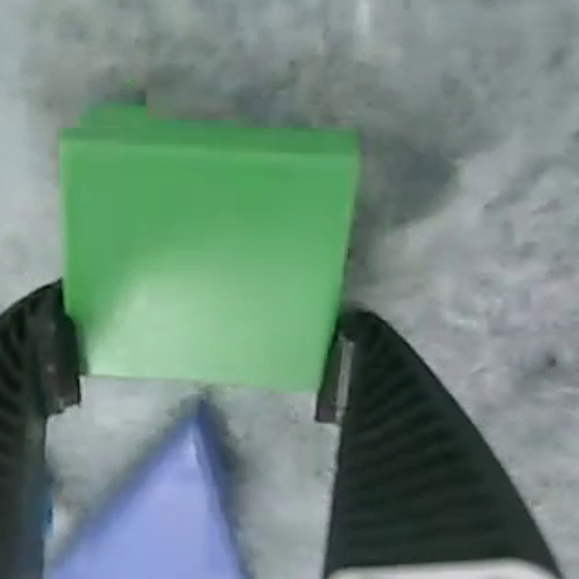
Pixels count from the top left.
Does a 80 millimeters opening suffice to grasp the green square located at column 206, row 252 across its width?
Yes.
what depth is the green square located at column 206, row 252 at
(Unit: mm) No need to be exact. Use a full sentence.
The estimated depth of the green square located at column 206, row 252 from the camera is 110 millimeters.
